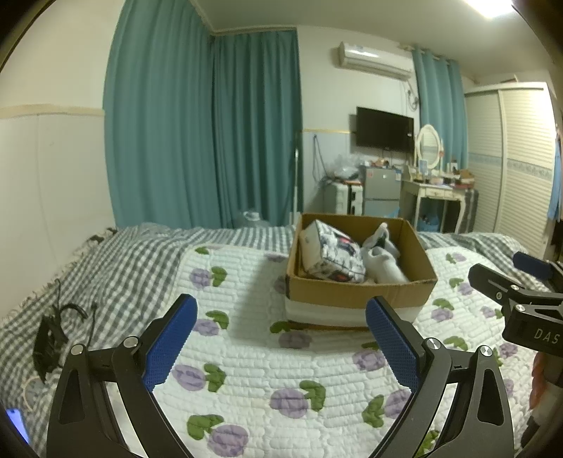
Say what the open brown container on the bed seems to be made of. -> It seems to be made of cardboard.
Are the camera and the bed seen at (246, 356) less than 51 cm apart? (Y/N) -> Y.
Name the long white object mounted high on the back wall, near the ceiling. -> It is an air conditioner.
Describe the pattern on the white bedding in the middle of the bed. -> It has purple-grey flowers with green leaves scattered over it.
